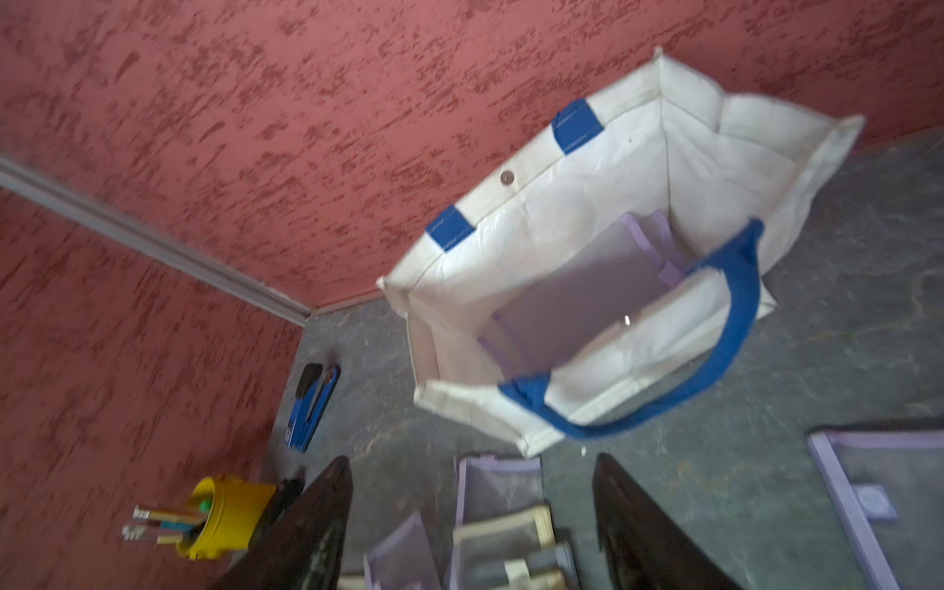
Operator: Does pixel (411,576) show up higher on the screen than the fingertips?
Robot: no
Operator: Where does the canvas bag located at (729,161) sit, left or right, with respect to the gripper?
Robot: right
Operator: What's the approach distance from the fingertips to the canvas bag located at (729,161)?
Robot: 0.204 m
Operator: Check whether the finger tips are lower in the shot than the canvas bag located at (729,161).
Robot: yes
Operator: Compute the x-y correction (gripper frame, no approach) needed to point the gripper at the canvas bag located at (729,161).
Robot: right by 0.199 m; up by 0.057 m
